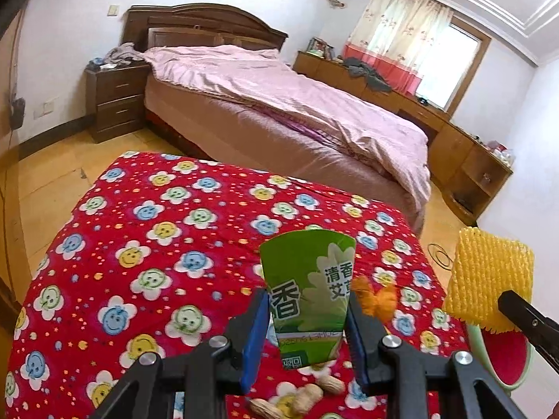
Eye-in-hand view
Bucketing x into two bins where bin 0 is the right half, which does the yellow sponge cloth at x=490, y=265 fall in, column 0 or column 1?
column 0
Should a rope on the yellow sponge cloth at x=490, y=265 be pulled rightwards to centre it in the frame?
no
